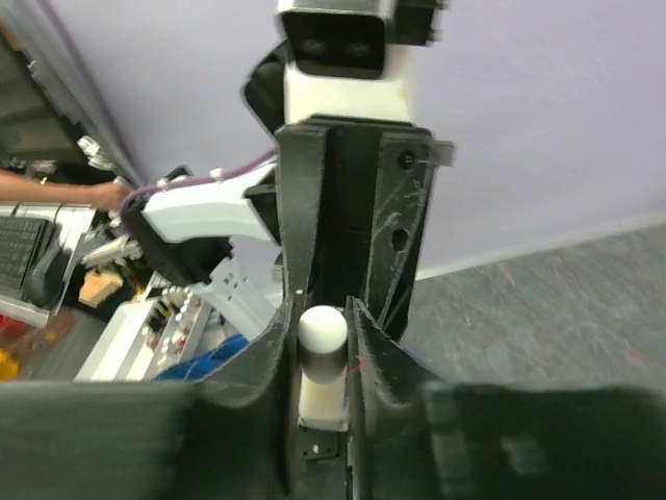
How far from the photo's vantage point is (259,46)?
0.638 meters

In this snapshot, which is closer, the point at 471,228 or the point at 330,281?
the point at 330,281

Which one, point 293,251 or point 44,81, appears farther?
point 44,81

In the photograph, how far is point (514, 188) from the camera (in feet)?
2.609

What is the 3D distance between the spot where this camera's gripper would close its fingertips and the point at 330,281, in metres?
0.064

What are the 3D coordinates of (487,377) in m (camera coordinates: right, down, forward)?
(0.252, 0.204, 0.652)

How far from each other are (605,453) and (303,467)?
69.4cm

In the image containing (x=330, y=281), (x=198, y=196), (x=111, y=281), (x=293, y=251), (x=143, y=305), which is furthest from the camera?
(x=111, y=281)

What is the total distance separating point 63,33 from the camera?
631 mm

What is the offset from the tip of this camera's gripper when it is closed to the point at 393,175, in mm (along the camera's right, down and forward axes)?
(28, -52, 18)

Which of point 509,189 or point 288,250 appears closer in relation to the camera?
point 288,250

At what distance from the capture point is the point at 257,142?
74.2cm

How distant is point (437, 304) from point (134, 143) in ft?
2.125

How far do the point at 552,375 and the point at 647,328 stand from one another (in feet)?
0.548

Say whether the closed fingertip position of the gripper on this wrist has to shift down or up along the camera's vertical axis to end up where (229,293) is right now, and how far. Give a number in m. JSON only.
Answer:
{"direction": "down", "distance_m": 0.035}

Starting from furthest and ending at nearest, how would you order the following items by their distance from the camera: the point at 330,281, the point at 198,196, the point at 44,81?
the point at 44,81 > the point at 198,196 > the point at 330,281

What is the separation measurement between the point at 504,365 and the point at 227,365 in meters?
0.665

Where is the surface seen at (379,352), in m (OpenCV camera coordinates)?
(0.011, 0.023, 0.093)

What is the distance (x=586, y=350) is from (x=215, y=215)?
593 mm

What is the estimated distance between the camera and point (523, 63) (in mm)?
651

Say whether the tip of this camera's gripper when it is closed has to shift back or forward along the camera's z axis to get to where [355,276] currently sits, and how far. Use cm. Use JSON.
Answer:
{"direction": "forward", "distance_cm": 6.0}

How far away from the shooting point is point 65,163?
0.623 meters

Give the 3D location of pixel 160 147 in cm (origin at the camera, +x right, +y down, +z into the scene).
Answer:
(-31.6, -19.2, 75.1)

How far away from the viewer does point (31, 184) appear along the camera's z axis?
0.681 meters

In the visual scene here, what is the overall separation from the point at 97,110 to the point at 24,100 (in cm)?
12.2

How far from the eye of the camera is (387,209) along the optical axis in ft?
0.556

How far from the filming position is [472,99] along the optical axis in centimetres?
68.9
